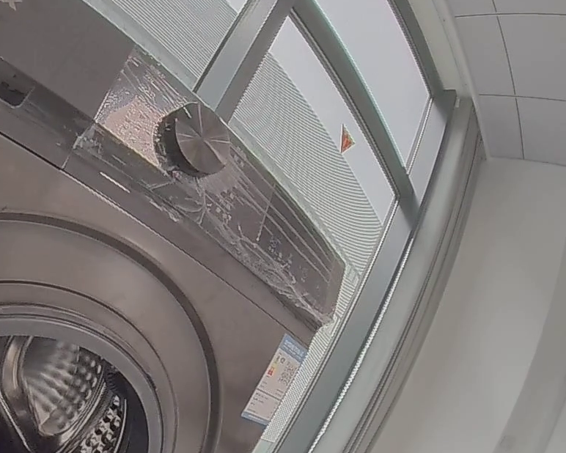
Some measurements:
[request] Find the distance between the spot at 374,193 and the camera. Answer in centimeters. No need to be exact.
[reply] 230
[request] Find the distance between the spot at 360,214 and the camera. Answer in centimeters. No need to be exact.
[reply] 221
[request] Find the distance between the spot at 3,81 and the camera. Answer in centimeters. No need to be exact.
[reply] 20
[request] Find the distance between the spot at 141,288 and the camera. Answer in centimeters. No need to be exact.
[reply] 30
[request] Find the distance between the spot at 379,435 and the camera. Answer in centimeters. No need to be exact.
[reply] 228
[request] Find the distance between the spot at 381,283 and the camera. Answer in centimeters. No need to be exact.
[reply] 230
